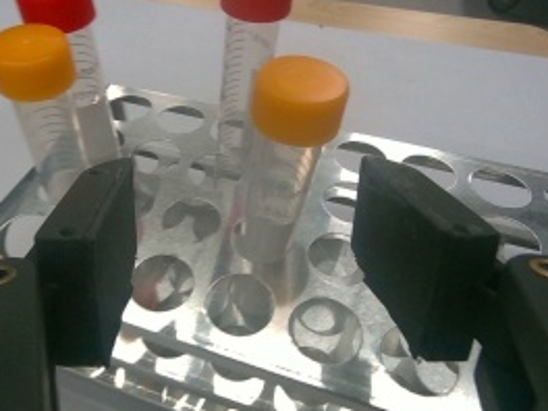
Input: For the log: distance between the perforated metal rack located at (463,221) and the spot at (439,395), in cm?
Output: It comes to 5.3 cm.
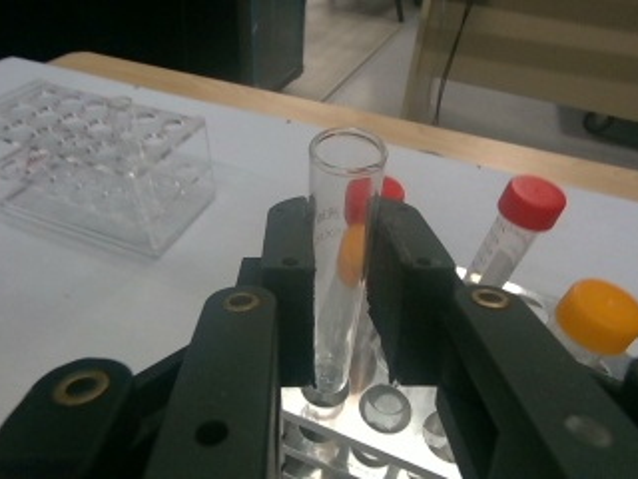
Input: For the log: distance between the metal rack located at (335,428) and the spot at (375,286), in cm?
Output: It comes to 8.2 cm.
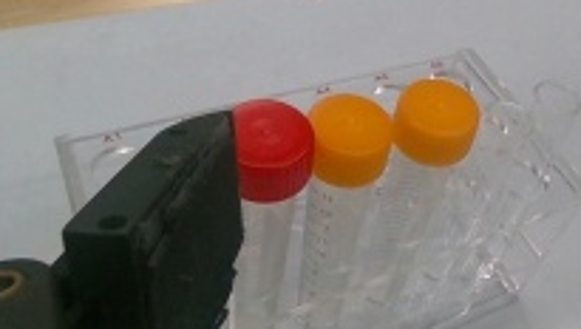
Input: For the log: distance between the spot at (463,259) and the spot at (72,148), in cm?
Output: It comes to 13.6 cm.
